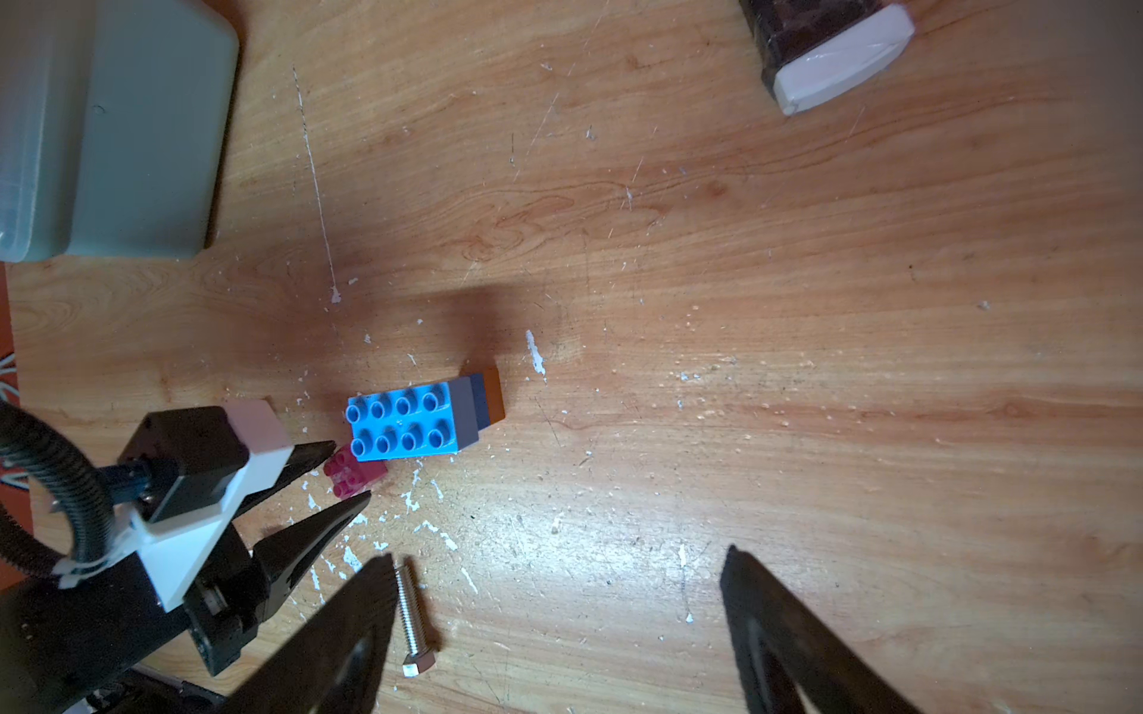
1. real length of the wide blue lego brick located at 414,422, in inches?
It's 2.6 in long.
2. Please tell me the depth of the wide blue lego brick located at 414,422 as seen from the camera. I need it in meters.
The camera is 0.195 m from the wide blue lego brick located at 414,422.
